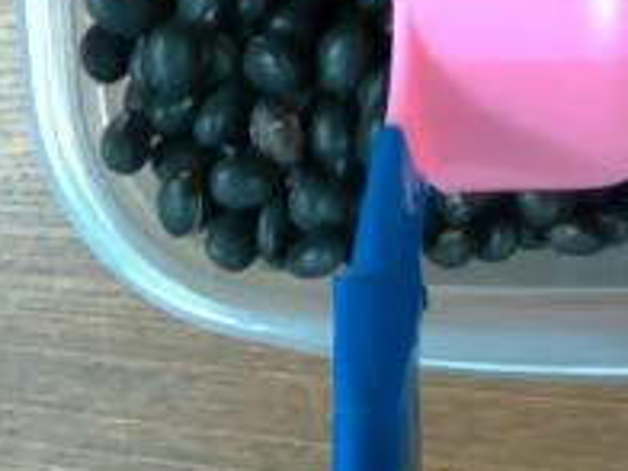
depth to the point at (325, 49) (mm) = 148
the point at (78, 59) distance from lens (mm) = 158
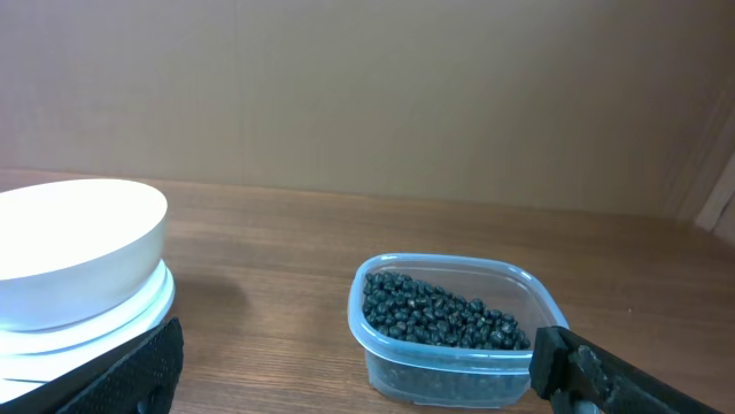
depth to the point at (349, 17) (mm) = 524
the point at (645, 71) distance from lens (mm) = 535
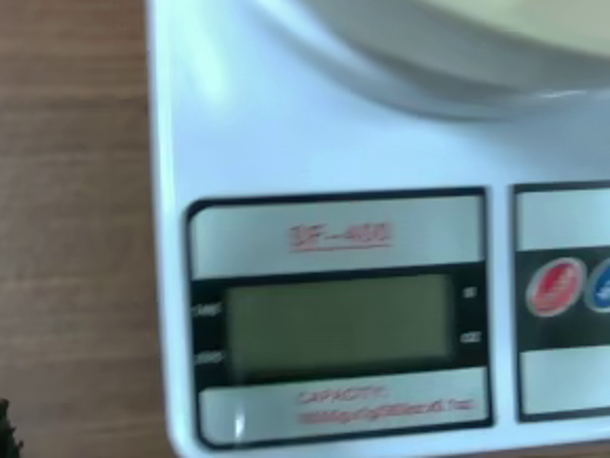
depth to the point at (125, 302) (mm) = 170
the point at (235, 410) distance from lens (mm) = 152
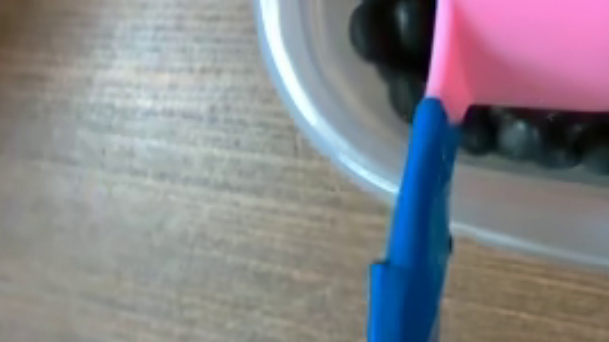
depth to the point at (33, 165) (mm) = 234
the point at (466, 299) distance from lens (mm) = 180
